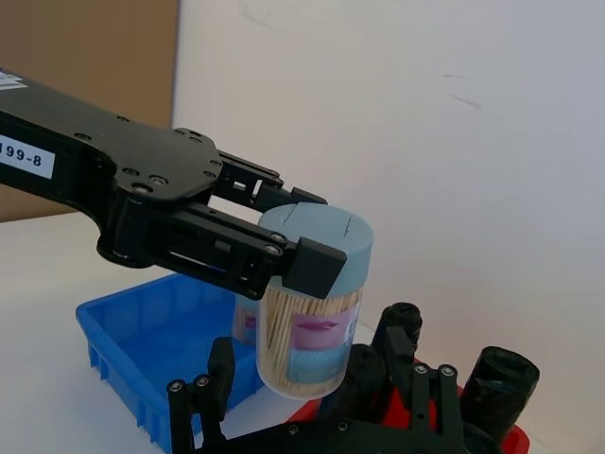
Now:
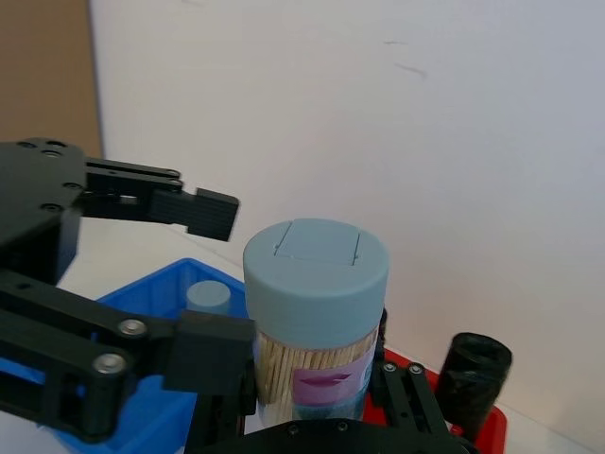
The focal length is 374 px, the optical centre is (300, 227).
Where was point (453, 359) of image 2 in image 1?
[481, 368]
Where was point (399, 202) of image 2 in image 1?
[441, 223]
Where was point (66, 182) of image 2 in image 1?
[211, 159]
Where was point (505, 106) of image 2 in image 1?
[553, 142]
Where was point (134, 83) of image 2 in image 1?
[206, 92]
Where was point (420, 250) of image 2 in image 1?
[457, 270]
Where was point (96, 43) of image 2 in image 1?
[177, 55]
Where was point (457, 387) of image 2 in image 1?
[482, 394]
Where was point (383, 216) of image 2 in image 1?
[425, 234]
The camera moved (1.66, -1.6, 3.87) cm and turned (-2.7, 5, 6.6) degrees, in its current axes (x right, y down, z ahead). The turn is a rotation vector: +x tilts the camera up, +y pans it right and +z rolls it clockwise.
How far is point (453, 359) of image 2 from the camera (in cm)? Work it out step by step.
In image 1: (481, 368)
Lens distortion: small
Corrected for the turn = (481, 368) rotated by (2.7, -5, -6.6) degrees = (453, 325)
Shift in y = 325 - 359 = -34 px
Pixels from centre = 325 - 227 = 98 px
Depth = (focal length × move down - pixels from centre × move ahead) / shift = (374 × (-1.6) - 98 × 3.87) / (-34) = (-598.4 - 379.26) / (-34) = -977.66 / (-34) = 28.8 cm
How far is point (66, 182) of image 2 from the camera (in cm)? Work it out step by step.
In image 1: (211, 159)
Lens distortion: small
Corrected for the turn = (211, 159) rotated by (2.7, -5, -6.6) degrees = (166, 152)
Shift in x = 166 - 66 = 100 px
Pixels from centre = 166 - 300 = -134 px
Depth = (focal length × move right - pixels from centre × move ahead) / shift = (374 × 1.66 - (-134) × 3.87) / 100 = (620.84 - (-518.58)) / 100 = 1139.42 / 100 = 11.4 cm
